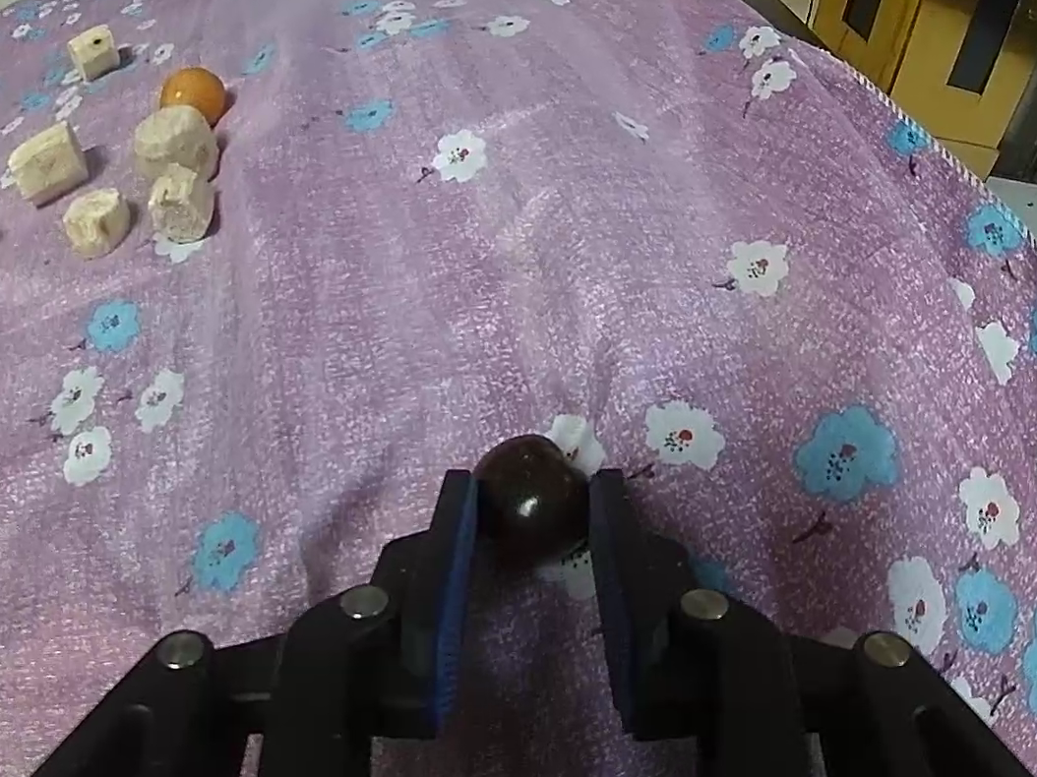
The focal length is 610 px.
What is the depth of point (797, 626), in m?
0.093
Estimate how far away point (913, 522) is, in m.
0.097
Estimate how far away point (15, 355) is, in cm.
15.3
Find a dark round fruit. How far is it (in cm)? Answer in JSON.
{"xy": [531, 498], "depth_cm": 11.3}
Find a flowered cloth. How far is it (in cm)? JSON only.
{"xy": [535, 183], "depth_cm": 18.8}
